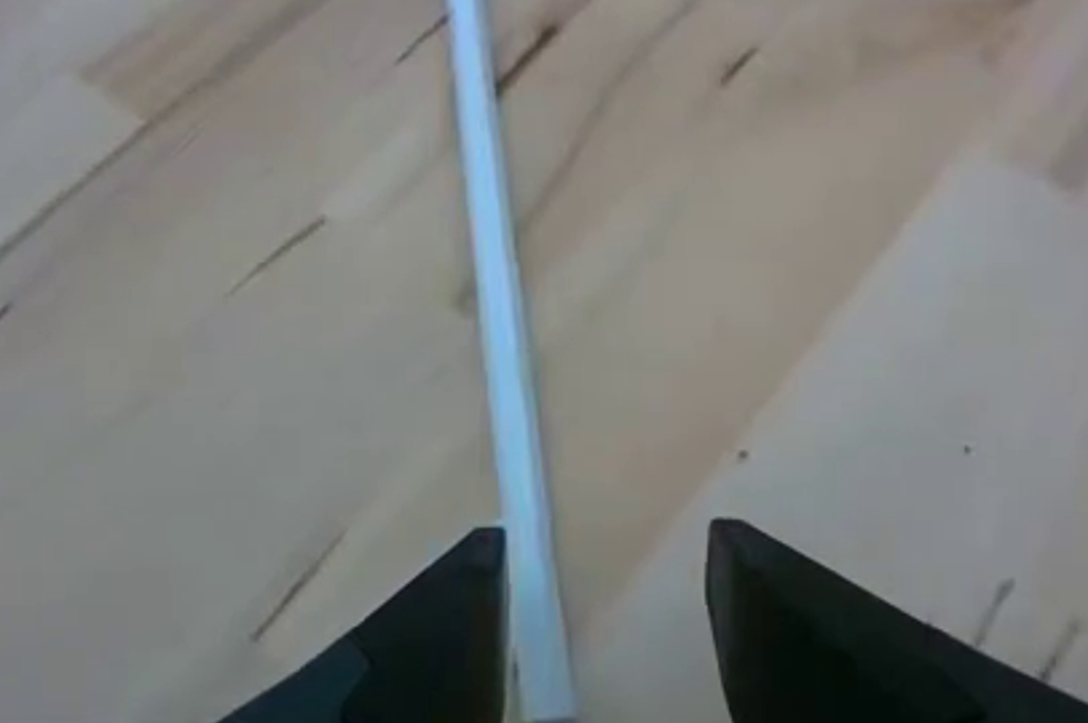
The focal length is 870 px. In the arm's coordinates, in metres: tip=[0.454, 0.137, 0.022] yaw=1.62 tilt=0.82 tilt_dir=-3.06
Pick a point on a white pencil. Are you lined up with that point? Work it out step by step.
White pencil: pixel (534, 598)
Where the gripper would land if lowered straight down: (596, 610)
Error right in the picture ≈ -0.010 m
Error up in the picture ≈ 0.001 m
Picture right, in the arm's axes = (cos(yaw), sin(yaw)) = (cos(1.62), sin(1.62)) = (-0.049, 0.999)
Picture up, in the arm's axes = (-sin(yaw), cos(yaw)) = (-0.999, -0.049)
Move = error right * picture right + error up * picture up = -0.010 * (-0.049, 0.999) + 0.001 * (-0.999, -0.049) = (-0.001, -0.010) m
New position = tip + move = (0.454, 0.137) + (-0.001, -0.010) = (0.453, 0.127) m
Distance to move = sqrt((-0.001)^2 + (-0.010)^2) = 0.010 m
Lined up (within 0.02 m)? 0.010 < 0.02, so yes
